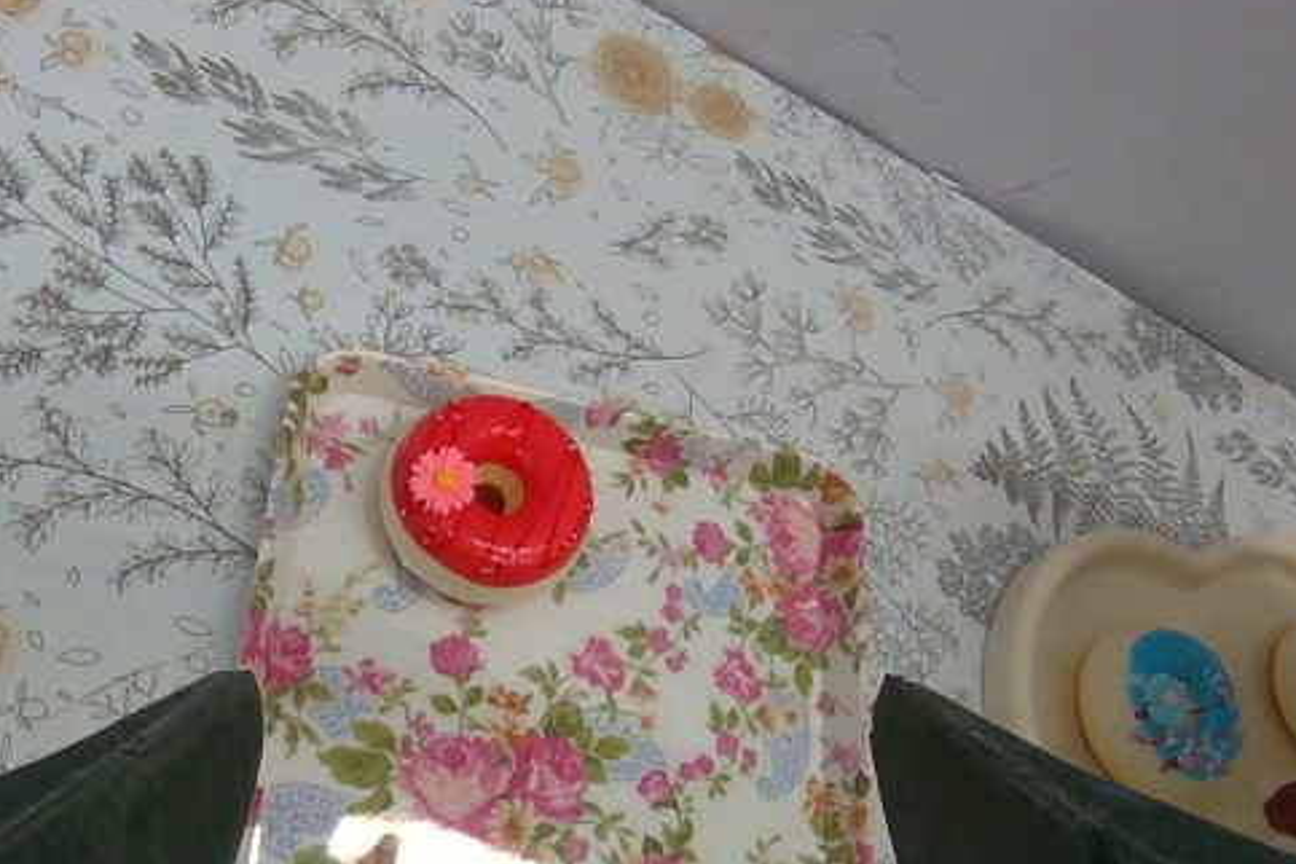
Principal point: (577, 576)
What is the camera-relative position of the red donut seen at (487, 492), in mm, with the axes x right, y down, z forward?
(-29, -27, 336)
